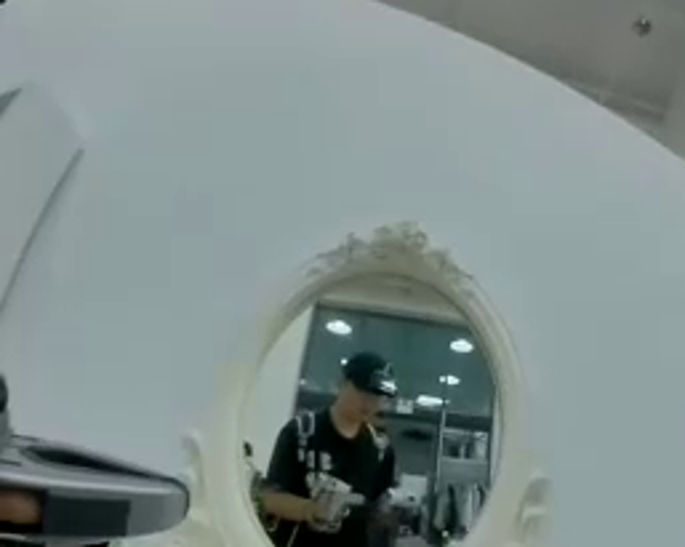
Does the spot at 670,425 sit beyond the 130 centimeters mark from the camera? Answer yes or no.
No.

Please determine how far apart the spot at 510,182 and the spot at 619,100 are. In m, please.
4.749

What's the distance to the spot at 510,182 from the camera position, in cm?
86.3

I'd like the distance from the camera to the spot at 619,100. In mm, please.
4151

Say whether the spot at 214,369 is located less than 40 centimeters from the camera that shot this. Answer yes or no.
No.

